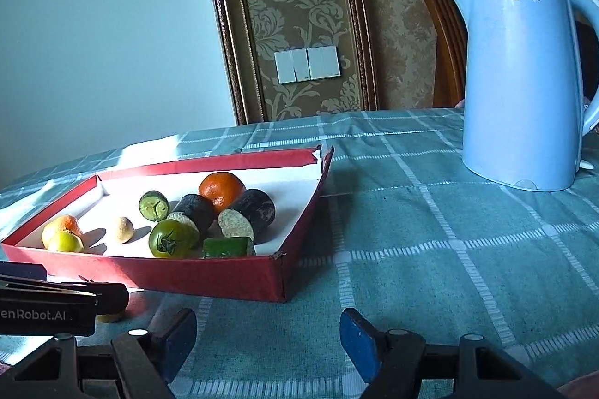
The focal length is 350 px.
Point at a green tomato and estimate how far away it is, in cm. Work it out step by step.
Position in the image: (173, 238)
Edge pixels: (148, 238), (196, 238)
Size in pixels = 196 - 148 = 48 px
True size ~ 3.7 cm
Distance from the camera = focal length * true size / size in pixels = 350 * 3.7 / 48 = 27.0 cm
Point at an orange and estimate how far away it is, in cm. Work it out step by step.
Position in the image: (221, 188)
Edge pixels: (208, 199), (235, 175)
Size in pixels = sqrt((235 - 208)**2 + (199 - 175)**2) = 36 px
True size ~ 3.1 cm
Distance from the camera = focal length * true size / size in pixels = 350 * 3.1 / 36 = 30.1 cm
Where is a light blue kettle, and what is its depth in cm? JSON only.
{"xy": [527, 117], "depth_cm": 25.2}
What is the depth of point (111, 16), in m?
0.744
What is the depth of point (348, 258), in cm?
23.7
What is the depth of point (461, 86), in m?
0.834
